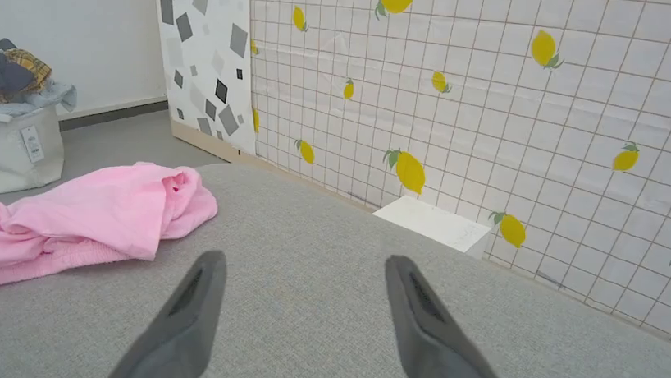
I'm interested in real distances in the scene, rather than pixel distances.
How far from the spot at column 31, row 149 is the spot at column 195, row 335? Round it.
1.5 m
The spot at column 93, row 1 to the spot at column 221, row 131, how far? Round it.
0.9 m
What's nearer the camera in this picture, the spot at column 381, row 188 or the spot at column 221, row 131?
the spot at column 381, row 188
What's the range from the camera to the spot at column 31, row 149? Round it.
1.2 m
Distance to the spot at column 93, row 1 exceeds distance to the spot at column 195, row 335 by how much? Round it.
1.6 m
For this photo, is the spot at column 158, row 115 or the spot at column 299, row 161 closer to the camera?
the spot at column 299, row 161
